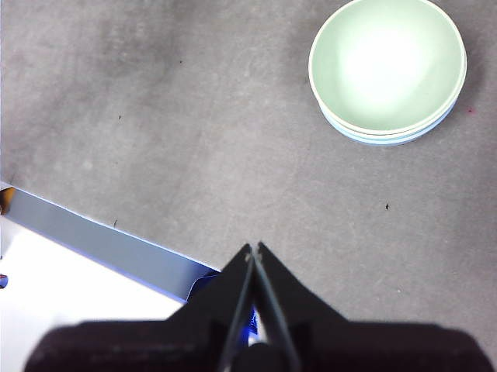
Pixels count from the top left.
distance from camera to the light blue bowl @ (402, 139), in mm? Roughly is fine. 335 mm, roughly.
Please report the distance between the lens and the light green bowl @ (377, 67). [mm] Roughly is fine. 412 mm.
